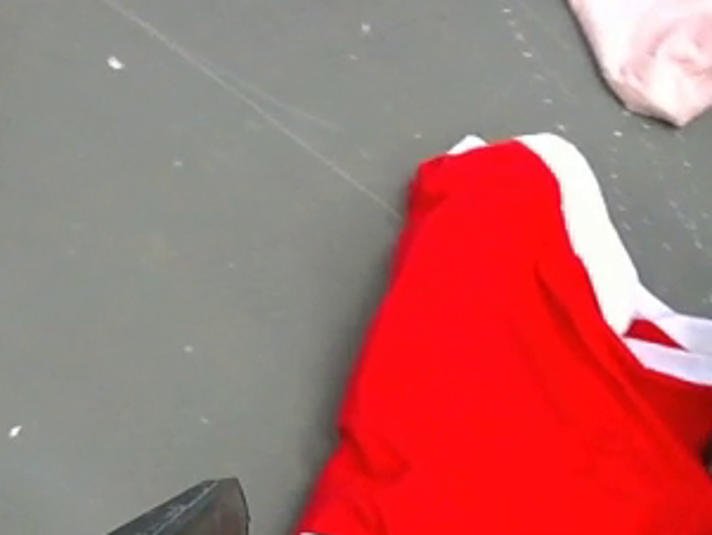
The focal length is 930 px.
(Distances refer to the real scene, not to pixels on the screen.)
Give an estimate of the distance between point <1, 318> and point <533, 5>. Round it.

0.30 metres

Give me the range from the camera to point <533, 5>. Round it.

0.48 metres

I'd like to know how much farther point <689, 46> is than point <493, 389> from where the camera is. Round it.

0.12 metres

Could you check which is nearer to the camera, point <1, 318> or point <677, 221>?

point <1, 318>

